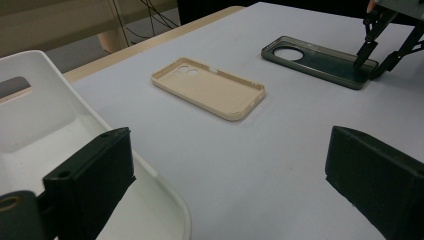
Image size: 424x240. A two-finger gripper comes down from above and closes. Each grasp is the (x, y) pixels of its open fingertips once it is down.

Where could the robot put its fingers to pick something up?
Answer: [[201, 75], [220, 65]]

